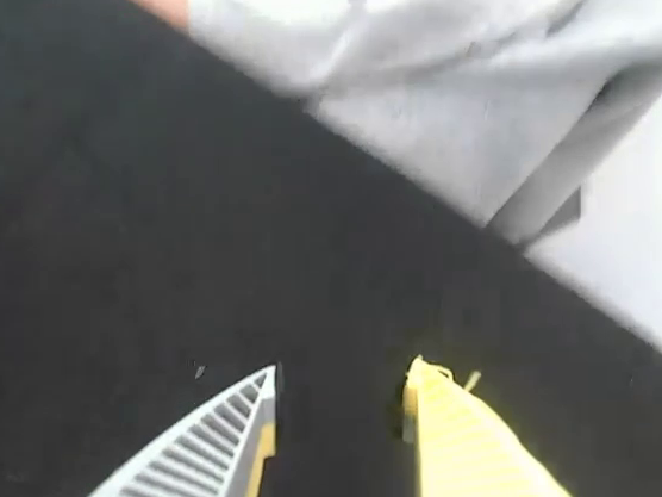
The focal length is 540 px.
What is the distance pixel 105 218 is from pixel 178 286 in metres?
0.050

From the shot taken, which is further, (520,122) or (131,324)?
(520,122)

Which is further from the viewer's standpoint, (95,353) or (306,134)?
(306,134)

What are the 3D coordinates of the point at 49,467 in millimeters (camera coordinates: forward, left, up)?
(222, 116, -90)

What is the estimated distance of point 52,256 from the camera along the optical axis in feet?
0.828

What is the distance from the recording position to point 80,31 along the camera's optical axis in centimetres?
30.3

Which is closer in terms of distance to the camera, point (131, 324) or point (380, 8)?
point (131, 324)

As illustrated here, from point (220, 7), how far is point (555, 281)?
331 mm

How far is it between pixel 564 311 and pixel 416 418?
0.363 meters

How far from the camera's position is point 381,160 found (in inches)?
15.23

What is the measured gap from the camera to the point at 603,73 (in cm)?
41.0

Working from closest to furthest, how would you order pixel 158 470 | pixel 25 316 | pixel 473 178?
pixel 158 470 → pixel 25 316 → pixel 473 178

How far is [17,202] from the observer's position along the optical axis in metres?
0.253

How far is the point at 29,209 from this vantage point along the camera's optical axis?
25.5 cm

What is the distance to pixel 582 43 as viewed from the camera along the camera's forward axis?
1.321ft

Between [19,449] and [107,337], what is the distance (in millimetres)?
57

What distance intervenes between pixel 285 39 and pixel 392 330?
22.5 centimetres

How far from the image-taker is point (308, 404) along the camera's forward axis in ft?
0.952

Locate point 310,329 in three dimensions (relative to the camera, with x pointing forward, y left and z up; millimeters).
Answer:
(307, 12, -46)

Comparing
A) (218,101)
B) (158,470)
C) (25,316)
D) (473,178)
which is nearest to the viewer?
(158,470)

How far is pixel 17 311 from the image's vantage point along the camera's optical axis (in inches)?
9.32

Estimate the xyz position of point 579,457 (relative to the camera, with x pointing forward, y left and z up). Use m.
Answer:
(0.379, -0.170, -0.143)

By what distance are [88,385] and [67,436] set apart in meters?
0.022
